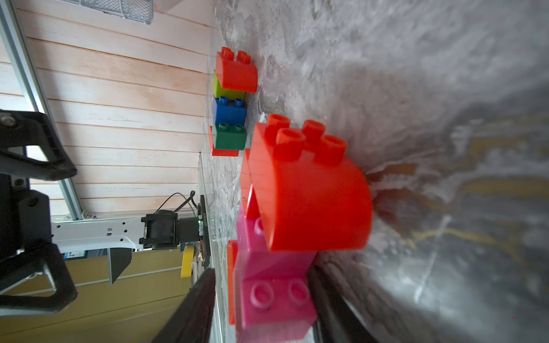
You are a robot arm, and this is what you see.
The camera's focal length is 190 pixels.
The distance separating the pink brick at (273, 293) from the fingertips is 0.023 meters.
